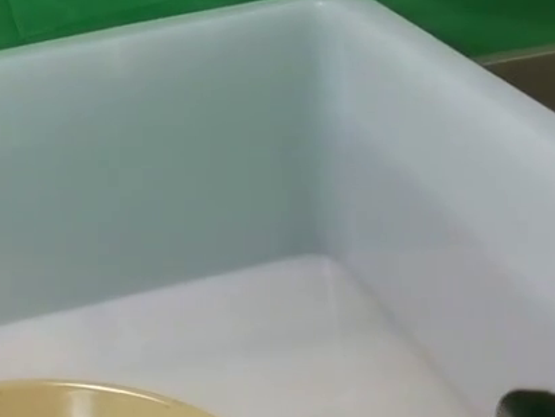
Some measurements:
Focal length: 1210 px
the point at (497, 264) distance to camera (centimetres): 51.4
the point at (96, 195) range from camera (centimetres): 64.3
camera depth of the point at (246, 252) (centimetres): 68.5
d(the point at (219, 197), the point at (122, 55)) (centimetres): 9.9
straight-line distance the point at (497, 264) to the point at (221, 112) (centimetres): 19.4
